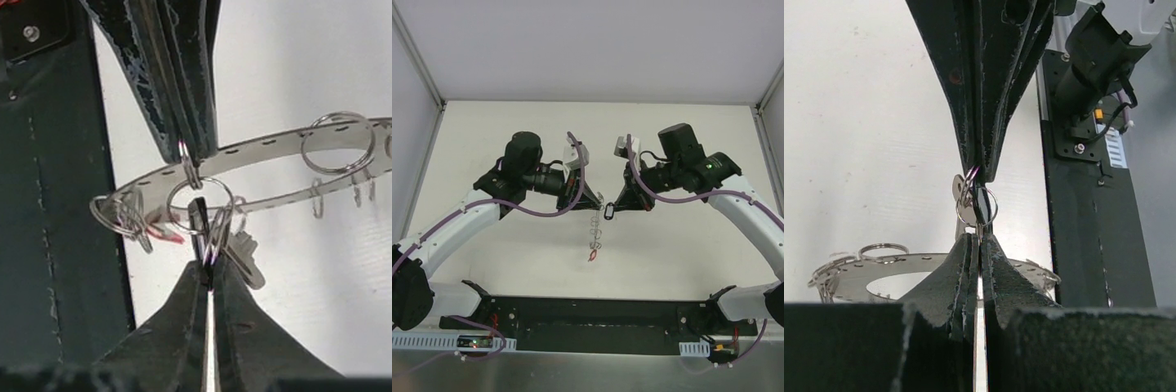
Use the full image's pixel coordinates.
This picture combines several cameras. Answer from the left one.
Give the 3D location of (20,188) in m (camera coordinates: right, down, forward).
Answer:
(-0.148, -0.006, 0.466)

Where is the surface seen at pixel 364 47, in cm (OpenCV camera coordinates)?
(11.6, -10.2, 37.0)

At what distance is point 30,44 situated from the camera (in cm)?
47.9

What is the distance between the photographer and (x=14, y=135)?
47.9 cm

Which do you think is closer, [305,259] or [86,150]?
[305,259]

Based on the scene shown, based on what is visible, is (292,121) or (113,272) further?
(113,272)

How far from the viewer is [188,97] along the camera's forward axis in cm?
13.7

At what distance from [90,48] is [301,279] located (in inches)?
10.24

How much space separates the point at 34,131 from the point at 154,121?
1.167 ft

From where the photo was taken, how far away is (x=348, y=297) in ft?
1.145

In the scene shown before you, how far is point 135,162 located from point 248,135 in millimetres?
93

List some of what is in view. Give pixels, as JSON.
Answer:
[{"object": "keyring", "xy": [278, 141]}]

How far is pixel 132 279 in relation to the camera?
41.2 centimetres

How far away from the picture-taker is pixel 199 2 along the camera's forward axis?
0.393 feet

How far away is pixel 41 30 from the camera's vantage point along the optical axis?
47.6cm

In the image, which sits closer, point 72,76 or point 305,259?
point 305,259

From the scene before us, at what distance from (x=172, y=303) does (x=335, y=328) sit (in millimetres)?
265

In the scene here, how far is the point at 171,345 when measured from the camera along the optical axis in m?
0.087
